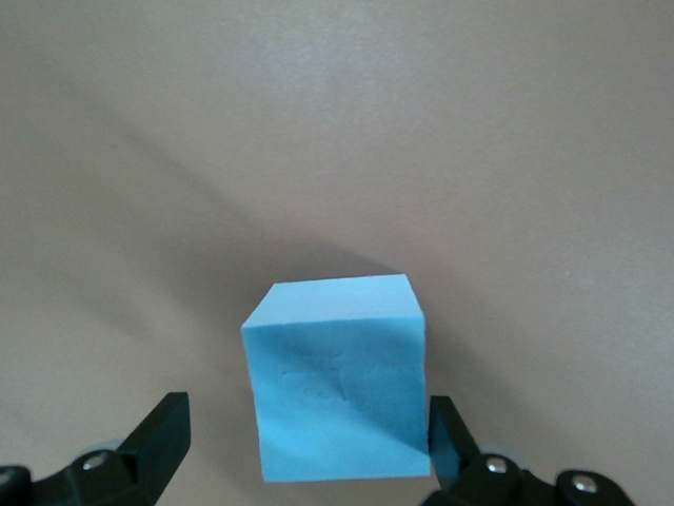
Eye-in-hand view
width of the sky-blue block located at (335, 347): 5.8 centimetres
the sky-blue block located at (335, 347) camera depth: 13.4 centimetres
